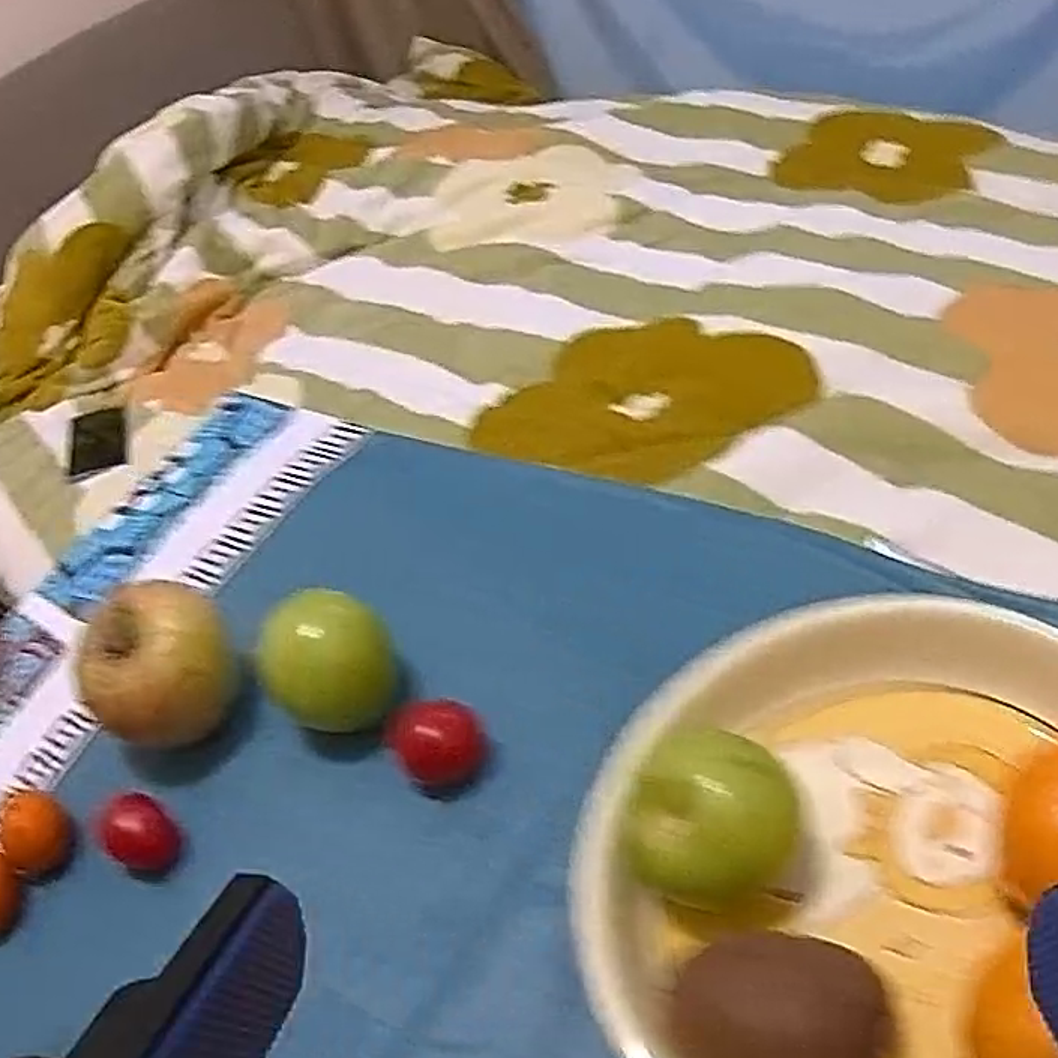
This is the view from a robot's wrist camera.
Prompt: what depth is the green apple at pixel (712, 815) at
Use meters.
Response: 0.251 meters

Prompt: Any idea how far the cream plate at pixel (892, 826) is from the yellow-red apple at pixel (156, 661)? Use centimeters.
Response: 27.8 centimeters

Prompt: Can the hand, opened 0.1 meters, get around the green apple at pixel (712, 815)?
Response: Yes

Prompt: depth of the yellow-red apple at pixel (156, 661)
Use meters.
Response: 0.322 meters

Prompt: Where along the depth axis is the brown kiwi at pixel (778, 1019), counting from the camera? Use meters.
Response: 0.221 meters

